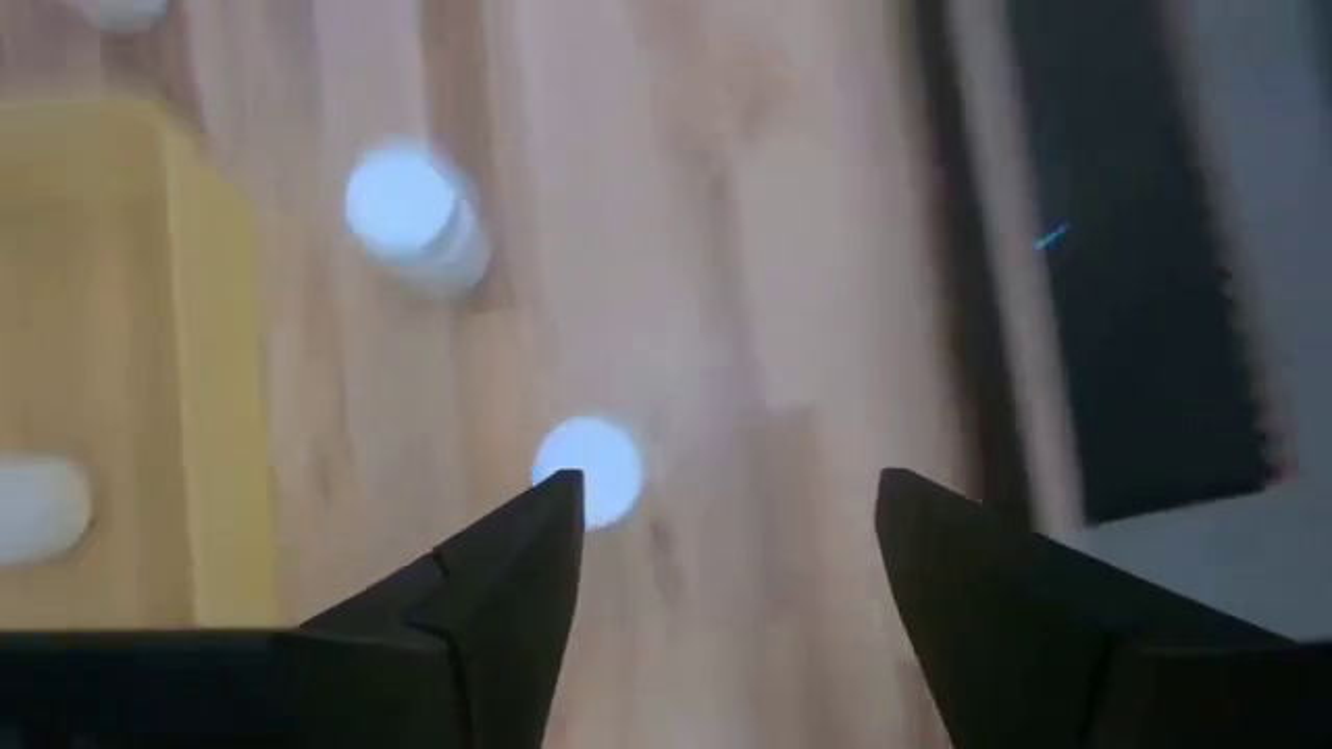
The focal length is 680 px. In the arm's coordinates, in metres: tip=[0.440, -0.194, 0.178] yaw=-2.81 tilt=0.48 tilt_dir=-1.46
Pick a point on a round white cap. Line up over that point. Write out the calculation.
Round white cap: pixel (590, 446)
Going straight down, the gripper lands at: (646, 470)
Gap right in the image ≈ -0.024 m
Gap up in the image ≈ 0.009 m
Image right, in the arm's axes = (cos(yaw), sin(yaw)) = (cos(-2.81), sin(-2.81)) = (-0.946, -0.326)
Image up, in the arm's axes = (-sin(yaw), cos(yaw)) = (0.326, -0.946)
Move = gap right * image right + gap up * image up = -0.024 * (-0.946, -0.326) + 0.009 * (0.326, -0.946) = (0.026, -0.001) m
Target = tip + move = (0.440, -0.194) + (0.026, -0.001) = (0.466, -0.195) m
Distance to move = sqrt(0.026^2 + (-0.001)^2) = 0.026 m
Already lined up (within 0.02 m)? 0.026 >= 0.02, so no
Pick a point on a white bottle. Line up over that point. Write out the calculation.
White bottle: pixel (413, 219)
Going straight down, the gripper lands at: (646, 470)
Gap right in the image ≈ -0.084 m
Gap up in the image ≈ 0.084 m
Image right, in the arm's axes = (cos(yaw), sin(yaw)) = (cos(-2.81), sin(-2.81)) = (-0.946, -0.326)
Image up, in the arm's axes = (-sin(yaw), cos(yaw)) = (0.326, -0.946)
Move = gap right * image right + gap up * image up = -0.084 * (-0.946, -0.326) + 0.084 * (0.326, -0.946) = (0.107, -0.052) m
Target = tip + move = (0.440, -0.194) + (0.107, -0.052) = (0.547, -0.246) m
Distance to move = sqrt(0.107^2 + (-0.052)^2) = 0.119 m
Already lined up (within 0.02 m)? 0.119 >= 0.02, so no
